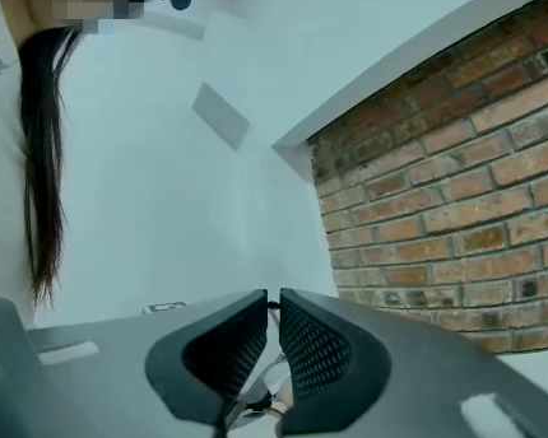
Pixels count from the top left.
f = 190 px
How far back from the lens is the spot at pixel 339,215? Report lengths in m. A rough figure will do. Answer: 0.59 meters
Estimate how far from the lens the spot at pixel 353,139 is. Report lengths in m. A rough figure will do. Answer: 0.52 meters
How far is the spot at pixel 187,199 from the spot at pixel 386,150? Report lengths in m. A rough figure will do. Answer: 0.58 meters
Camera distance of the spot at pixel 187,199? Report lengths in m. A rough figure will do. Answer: 0.54 meters
